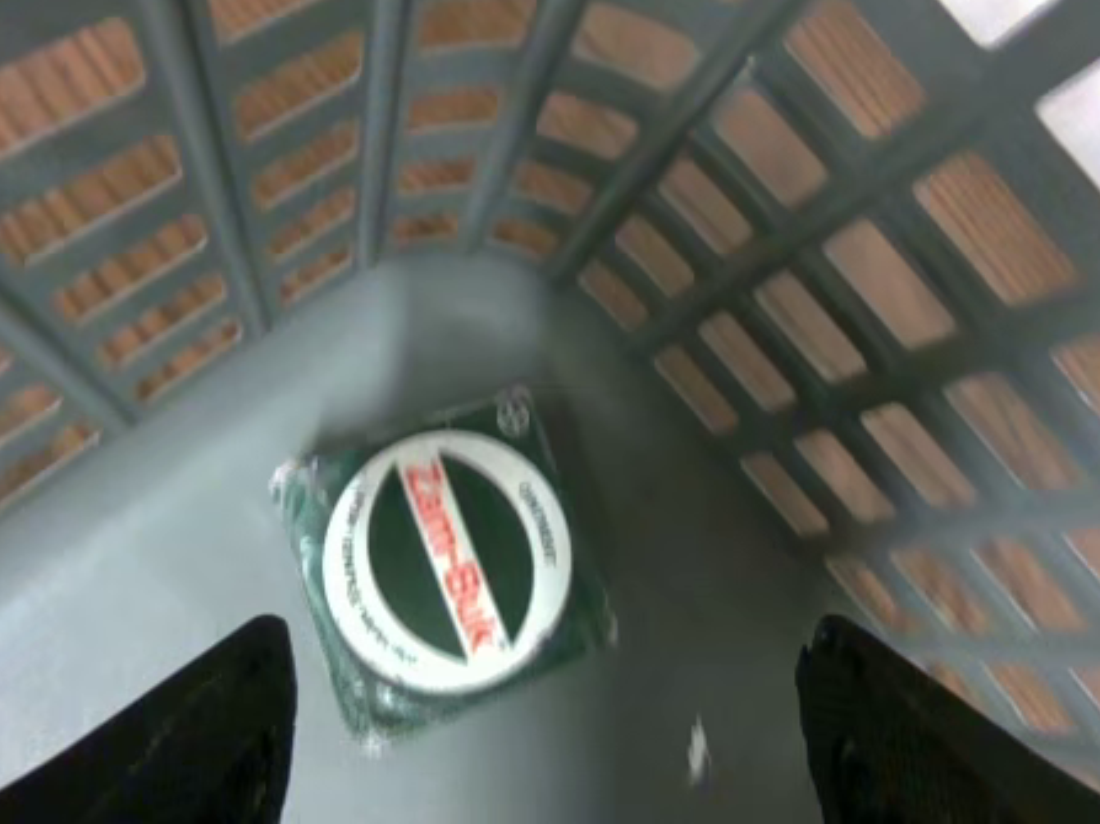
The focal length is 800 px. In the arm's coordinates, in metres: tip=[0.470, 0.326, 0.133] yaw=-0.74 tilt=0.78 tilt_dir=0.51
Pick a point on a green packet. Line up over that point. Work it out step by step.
Green packet: pixel (456, 598)
Where the gripper would land: (425, 638)
Error right in the image ≈ 0.006 m
Error up in the image ≈ 0.008 m
Image right, in the arm's axes = (cos(yaw), sin(yaw)) = (cos(-0.74), sin(-0.74)) = (0.738, -0.674)
Image up, in the arm's axes = (-sin(yaw), cos(yaw)) = (0.674, 0.738)
Move = error right × image right + error up × image up = 0.006 × (0.738, -0.674) + 0.008 × (0.674, 0.738) = (0.010, 0.002) m
New position = tip + move = (0.470, 0.326) + (0.010, 0.002) = (0.480, 0.328) m
Length of the move = √(0.010² + 0.002²) = 0.010 m
Lined up already (within 0.02 m)? 0.010 < 0.02, so yes
